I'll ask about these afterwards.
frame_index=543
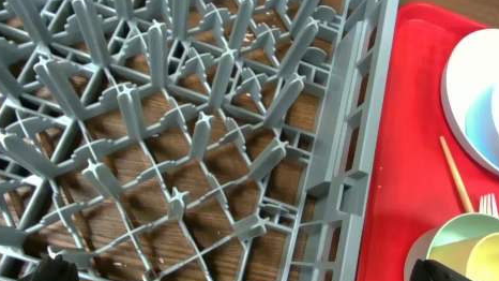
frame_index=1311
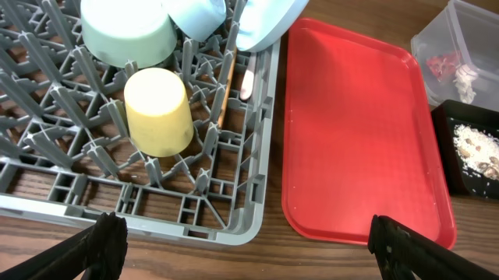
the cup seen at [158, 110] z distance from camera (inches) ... 9
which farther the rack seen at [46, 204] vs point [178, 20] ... point [178, 20]
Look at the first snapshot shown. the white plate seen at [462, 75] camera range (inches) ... 15
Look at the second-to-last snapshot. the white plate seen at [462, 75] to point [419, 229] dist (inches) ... 7
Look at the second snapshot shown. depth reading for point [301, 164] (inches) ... 15
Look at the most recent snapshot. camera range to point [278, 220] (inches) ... 14
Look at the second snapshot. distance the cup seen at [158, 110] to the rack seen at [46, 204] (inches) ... 5
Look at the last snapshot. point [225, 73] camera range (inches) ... 13
